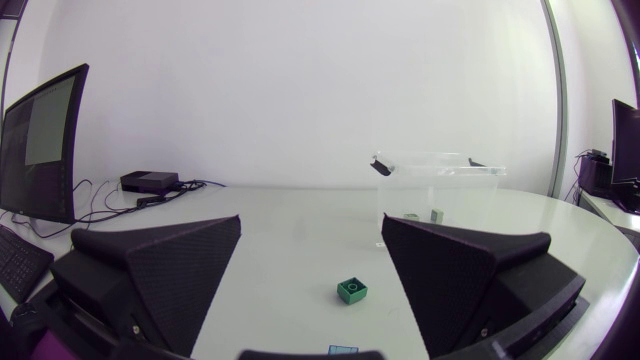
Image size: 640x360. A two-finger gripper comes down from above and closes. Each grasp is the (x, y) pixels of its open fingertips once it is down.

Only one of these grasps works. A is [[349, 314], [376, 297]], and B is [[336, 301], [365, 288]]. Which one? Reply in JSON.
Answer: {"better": "B", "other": "slips"}

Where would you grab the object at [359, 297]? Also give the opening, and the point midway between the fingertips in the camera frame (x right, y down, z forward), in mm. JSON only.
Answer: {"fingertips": [[334, 282], [368, 309]], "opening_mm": 75, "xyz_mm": [58, 191, 284]}

